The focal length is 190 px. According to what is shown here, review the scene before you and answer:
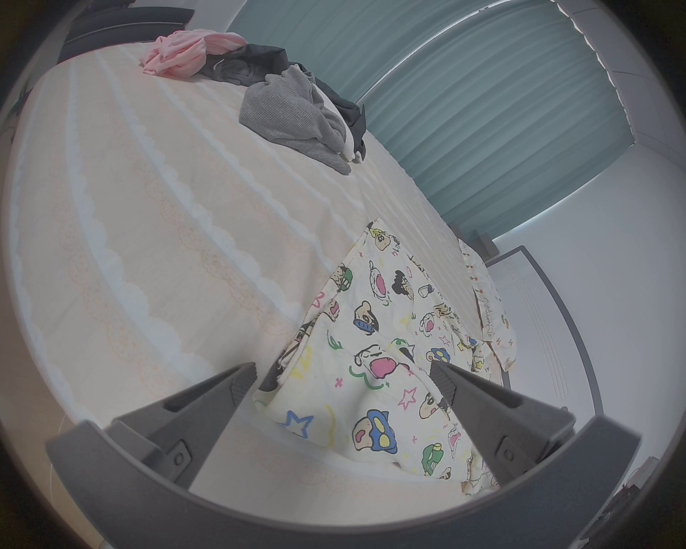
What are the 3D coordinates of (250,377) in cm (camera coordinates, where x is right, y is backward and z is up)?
(-5.2, -9.0, -5.9)

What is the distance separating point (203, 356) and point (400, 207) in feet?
1.806

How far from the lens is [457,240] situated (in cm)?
114.7

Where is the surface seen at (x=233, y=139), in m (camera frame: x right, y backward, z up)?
(-0.140, -0.186, 0.175)

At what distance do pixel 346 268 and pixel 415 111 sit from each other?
1495 millimetres

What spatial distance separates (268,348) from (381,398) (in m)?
0.102

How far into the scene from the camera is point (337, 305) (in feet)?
0.510

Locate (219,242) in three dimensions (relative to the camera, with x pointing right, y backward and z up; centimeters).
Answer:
(-9.5, -12.7, 2.5)

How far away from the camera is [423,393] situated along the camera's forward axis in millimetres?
163

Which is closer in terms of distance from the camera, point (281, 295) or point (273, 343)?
point (273, 343)

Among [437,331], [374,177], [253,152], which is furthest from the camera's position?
[374,177]

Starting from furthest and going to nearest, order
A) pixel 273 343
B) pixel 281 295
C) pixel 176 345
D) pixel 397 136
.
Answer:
pixel 397 136
pixel 281 295
pixel 273 343
pixel 176 345

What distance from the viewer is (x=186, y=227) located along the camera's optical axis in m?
0.112

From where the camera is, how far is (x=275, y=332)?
0.421ft

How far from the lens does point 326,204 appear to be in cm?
25.0

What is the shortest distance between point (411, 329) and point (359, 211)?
0.207 metres

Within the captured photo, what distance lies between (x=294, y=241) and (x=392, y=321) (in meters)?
0.154

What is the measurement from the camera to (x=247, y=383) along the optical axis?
0.087m

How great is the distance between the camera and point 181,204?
114 millimetres

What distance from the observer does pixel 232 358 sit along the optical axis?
10.0 cm

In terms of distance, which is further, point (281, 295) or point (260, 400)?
point (281, 295)

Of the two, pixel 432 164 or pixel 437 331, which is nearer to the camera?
pixel 437 331

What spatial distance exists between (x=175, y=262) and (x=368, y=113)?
5.146 ft
